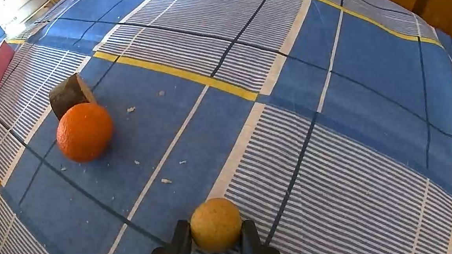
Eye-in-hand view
How wide does the small pale-yellow round fruit located at x=216, y=224 measure?
24 mm
Range to the orange round citrus located at x=86, y=128?
128 mm
